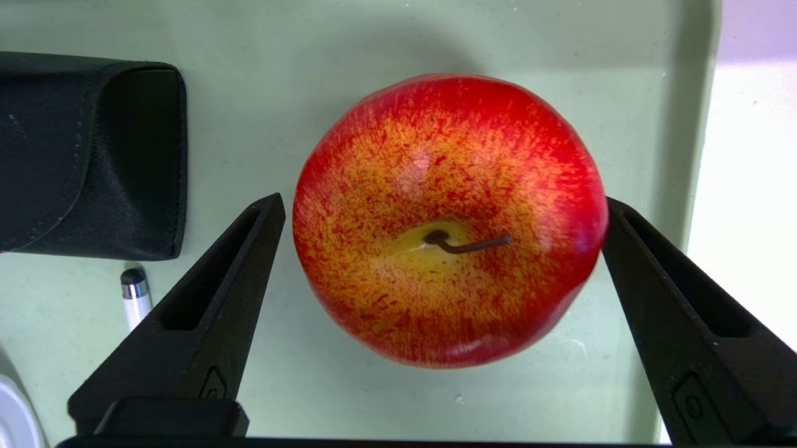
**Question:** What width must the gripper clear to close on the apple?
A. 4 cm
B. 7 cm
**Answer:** B

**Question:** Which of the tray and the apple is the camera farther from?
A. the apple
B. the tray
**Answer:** B

